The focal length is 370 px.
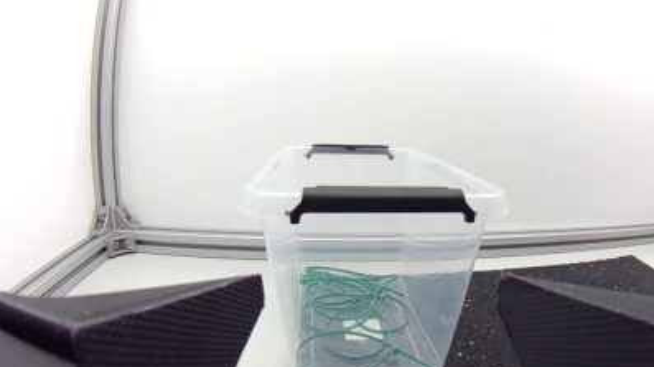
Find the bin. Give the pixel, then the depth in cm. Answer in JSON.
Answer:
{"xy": [381, 213], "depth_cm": 23.1}

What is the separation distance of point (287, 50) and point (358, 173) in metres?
0.24

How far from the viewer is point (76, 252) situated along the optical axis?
1.595ft

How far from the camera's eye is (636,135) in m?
0.60

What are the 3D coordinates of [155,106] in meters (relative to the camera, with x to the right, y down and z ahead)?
(-0.306, -0.134, 0.603)

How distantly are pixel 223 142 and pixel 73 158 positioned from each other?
10.55 inches

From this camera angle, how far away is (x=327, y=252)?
10.05 inches

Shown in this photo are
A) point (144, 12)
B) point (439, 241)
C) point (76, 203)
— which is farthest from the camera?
point (144, 12)

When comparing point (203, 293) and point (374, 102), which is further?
point (374, 102)

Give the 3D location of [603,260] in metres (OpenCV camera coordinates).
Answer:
(0.484, 0.140, 0.519)

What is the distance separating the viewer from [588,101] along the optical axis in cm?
59.1

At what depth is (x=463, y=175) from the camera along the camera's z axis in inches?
12.65

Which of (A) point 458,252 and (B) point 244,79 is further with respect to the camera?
(B) point 244,79

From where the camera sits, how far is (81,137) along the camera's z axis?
0.54 meters

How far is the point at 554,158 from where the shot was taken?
0.62m

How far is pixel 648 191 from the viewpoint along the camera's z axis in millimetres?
630

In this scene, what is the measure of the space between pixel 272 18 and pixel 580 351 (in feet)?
2.03

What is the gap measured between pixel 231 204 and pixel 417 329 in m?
0.44
